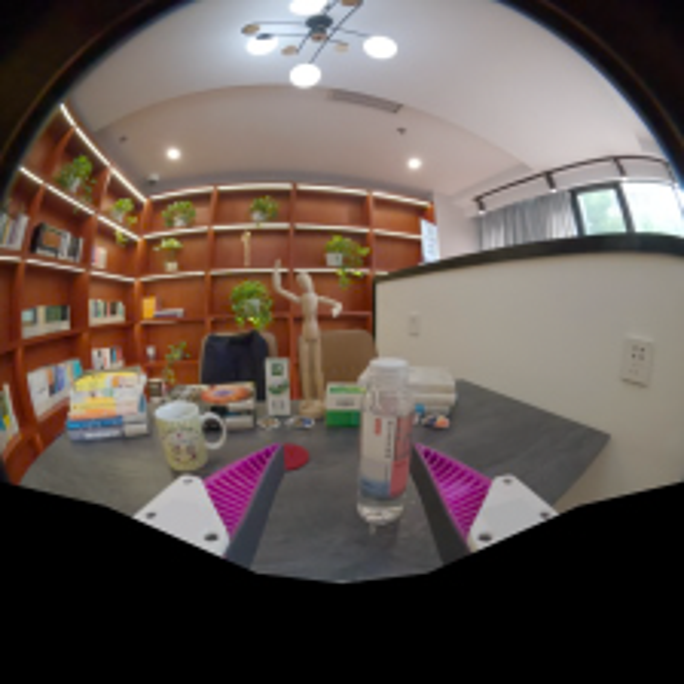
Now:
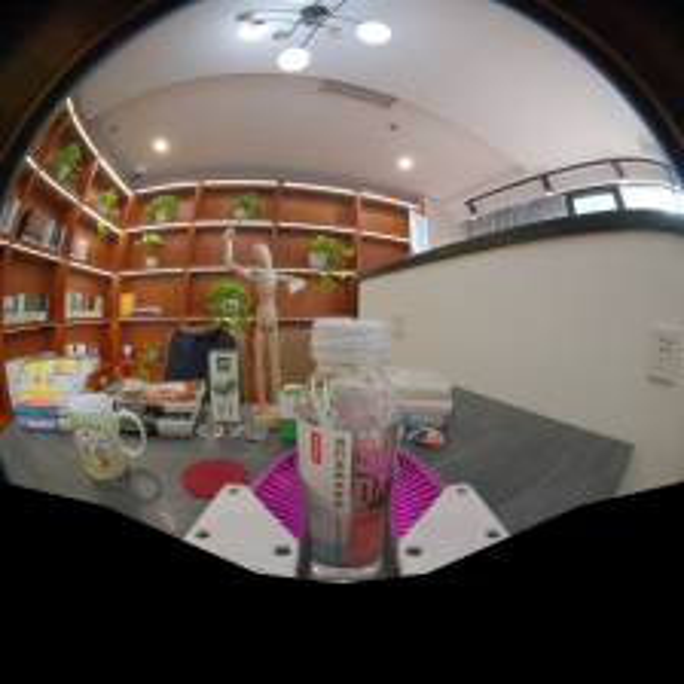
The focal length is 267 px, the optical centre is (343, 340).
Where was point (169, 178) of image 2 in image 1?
[183, 184]
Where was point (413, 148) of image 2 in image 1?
[421, 149]
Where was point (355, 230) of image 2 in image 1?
[369, 229]
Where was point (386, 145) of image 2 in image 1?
[394, 147]
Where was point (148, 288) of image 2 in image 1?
[169, 291]
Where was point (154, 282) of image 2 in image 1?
[175, 285]
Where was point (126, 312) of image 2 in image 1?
[149, 316]
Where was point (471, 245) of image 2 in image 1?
[477, 258]
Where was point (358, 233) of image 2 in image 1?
[372, 232]
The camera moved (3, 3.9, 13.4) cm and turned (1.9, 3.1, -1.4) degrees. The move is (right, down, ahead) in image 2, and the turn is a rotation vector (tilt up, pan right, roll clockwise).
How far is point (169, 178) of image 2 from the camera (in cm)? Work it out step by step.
In image 1: (183, 184)
Lens distortion: too large to triangulate
Estimated depth ≈ 180.6 cm
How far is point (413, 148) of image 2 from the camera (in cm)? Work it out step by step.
In image 1: (421, 149)
Lens distortion: too large to triangulate
Estimated depth ≈ 176.7 cm
